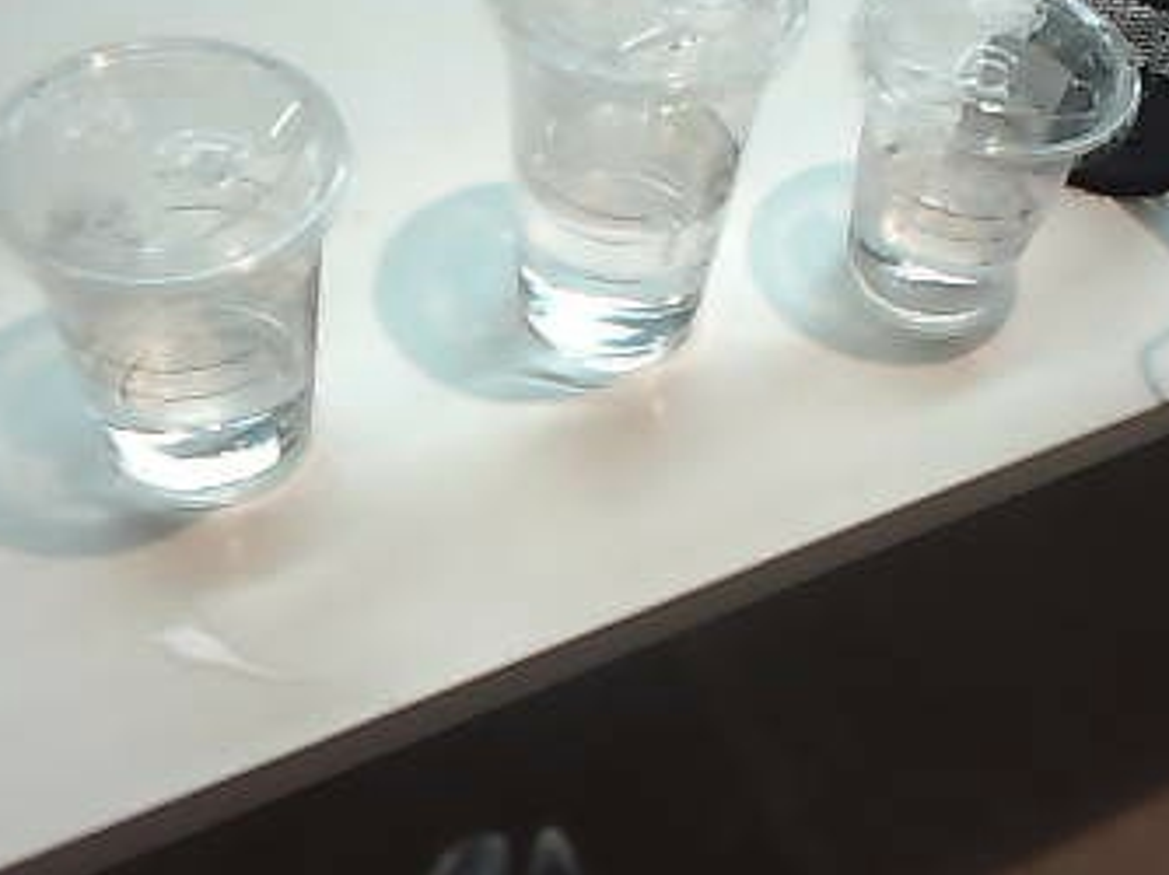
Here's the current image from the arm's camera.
**Question:** What's the camera's distance to the cup at column 162, row 176? No need to be exact. Reply in plain English.
**Answer:** It's 17 inches away.

**Question:** how wide the cup at column 162, row 176 is? No need to be exact. Reply in plain English.
**Answer:** That'd be about 3 inches.

